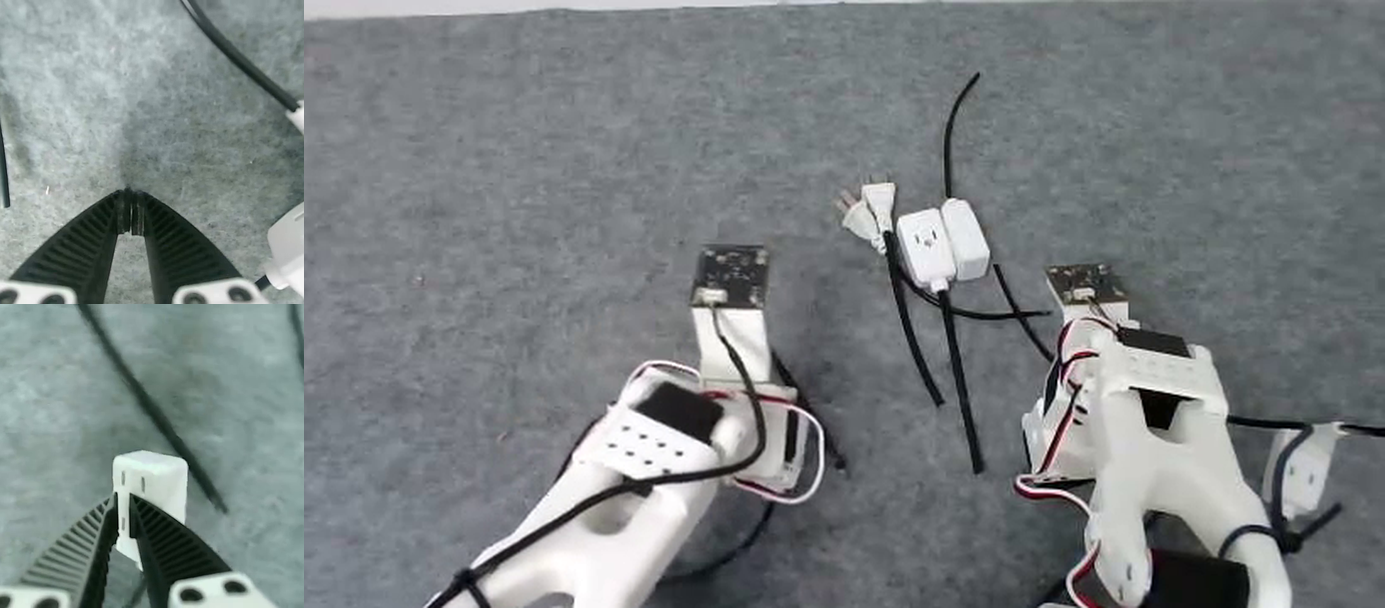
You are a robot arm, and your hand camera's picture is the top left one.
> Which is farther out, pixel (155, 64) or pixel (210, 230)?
Of pixel (155, 64) and pixel (210, 230), the more distant from the viewpoint is pixel (210, 230).
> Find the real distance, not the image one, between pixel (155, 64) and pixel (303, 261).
The real-world distance between pixel (155, 64) and pixel (303, 261) is approximately 3.5 inches.
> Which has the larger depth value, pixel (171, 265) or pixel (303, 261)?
From the camera's viewpoint, the farther of pixel (171, 265) and pixel (303, 261) is pixel (303, 261).
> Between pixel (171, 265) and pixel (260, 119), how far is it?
The 3D distance between pixel (260, 119) and pixel (171, 265) comes to 2.4 inches.
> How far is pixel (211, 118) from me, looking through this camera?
The camera sees pixel (211, 118) at a depth of 4.2 inches.
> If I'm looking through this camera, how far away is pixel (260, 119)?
The distance between the camera and pixel (260, 119) comes out to 4.2 inches.
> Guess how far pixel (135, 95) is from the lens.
The range from the camera to pixel (135, 95) is 4.1 inches.
